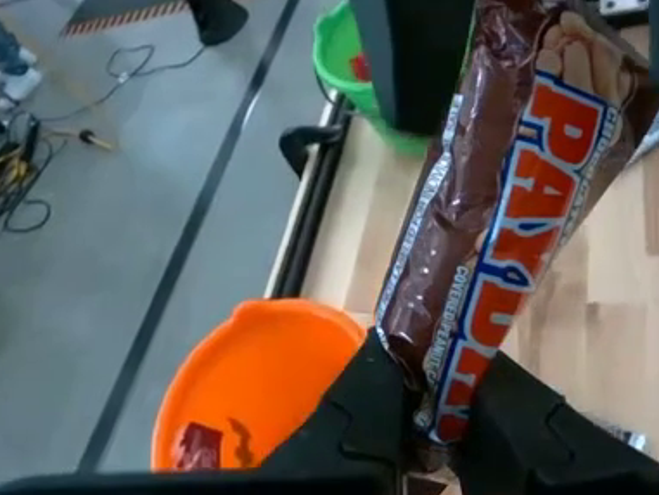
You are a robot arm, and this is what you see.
range offset the surface at <7, 51> behind the dark brown candy bar seen at <500, 217>:
293.3 centimeters
range offset the surface at <125, 445> behind the surface at <599, 227>:
119.7 centimeters
depth reading for the surface at <80, 104>:
293.0 centimeters
the surface at <153, 40> range from camera:
298.2 centimeters
the surface at <594, 122> depth from viewpoint:
7.4 centimeters
camera depth of the surface at <298, 398>:
46.5 centimeters
Euclidean the surface at <599, 227>–the dark brown candy bar seen at <500, 217>:
45.1 centimeters
Distance (the surface at <153, 40>, the surface at <80, 104>):
49.1 centimeters
